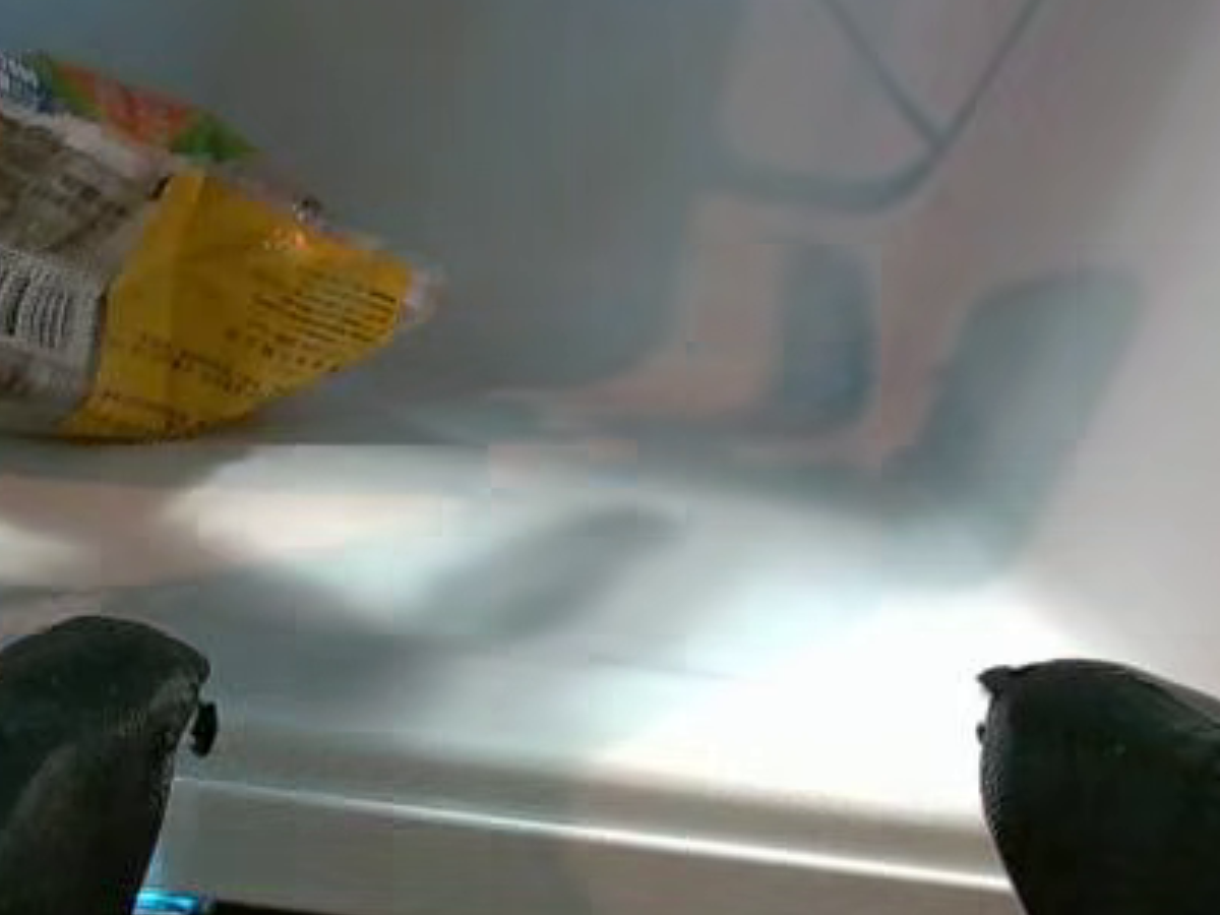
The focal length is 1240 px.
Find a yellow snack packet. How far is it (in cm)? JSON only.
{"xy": [35, 248], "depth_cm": 22.5}
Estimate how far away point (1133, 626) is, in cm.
19.8
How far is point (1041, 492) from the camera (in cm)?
23.5
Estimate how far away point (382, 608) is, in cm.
21.3
